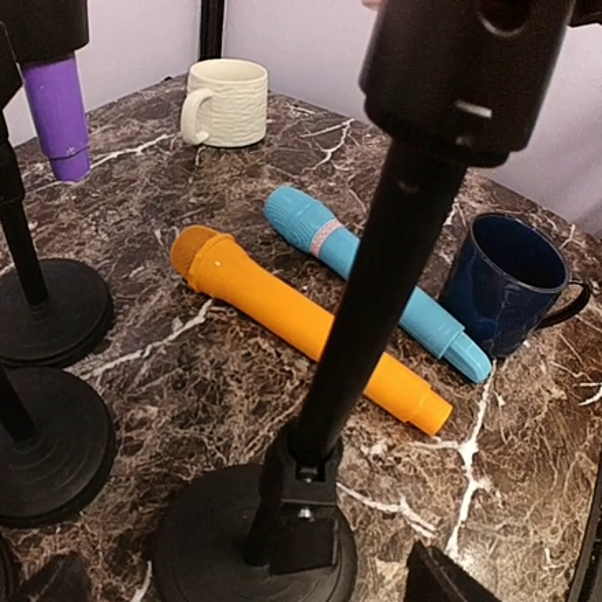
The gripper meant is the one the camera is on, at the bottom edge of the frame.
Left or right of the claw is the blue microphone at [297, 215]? right
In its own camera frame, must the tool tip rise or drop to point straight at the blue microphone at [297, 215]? up
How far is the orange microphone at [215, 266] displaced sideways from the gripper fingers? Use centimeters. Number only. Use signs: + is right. -1.9
